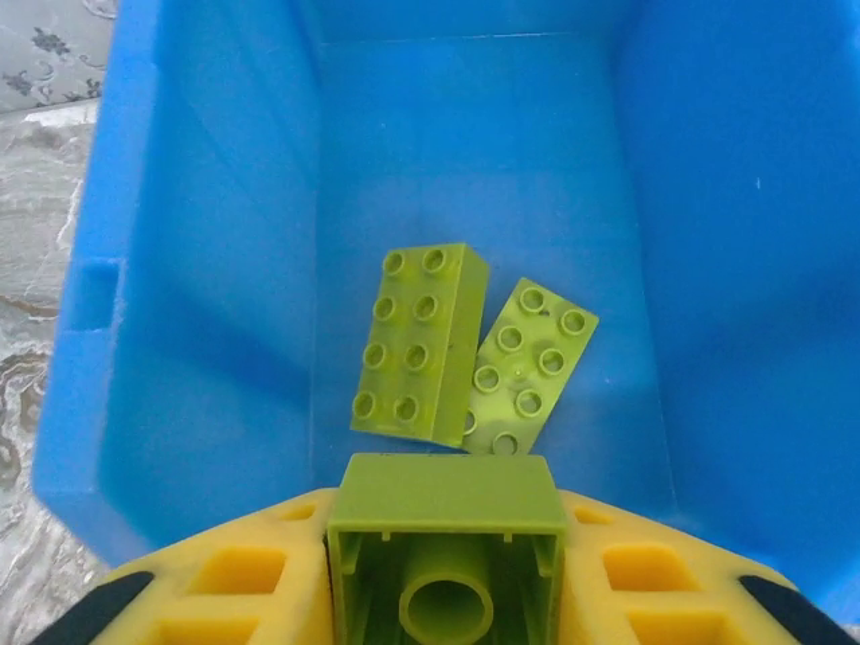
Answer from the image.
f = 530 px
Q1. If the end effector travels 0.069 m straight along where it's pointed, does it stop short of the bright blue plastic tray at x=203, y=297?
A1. no

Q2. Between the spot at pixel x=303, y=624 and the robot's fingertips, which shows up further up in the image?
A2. the robot's fingertips

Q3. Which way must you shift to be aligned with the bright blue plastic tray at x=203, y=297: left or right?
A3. left

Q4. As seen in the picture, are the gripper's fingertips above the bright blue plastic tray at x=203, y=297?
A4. no

